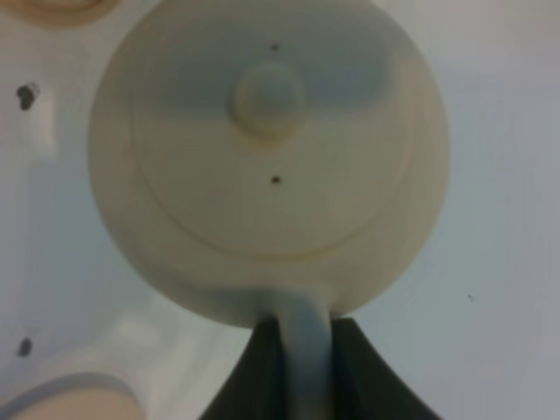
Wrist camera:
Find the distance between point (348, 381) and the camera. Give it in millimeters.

90 mm

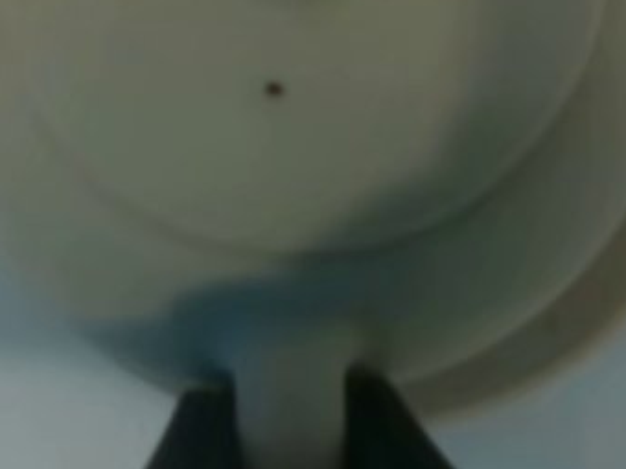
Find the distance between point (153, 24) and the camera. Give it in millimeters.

148 mm

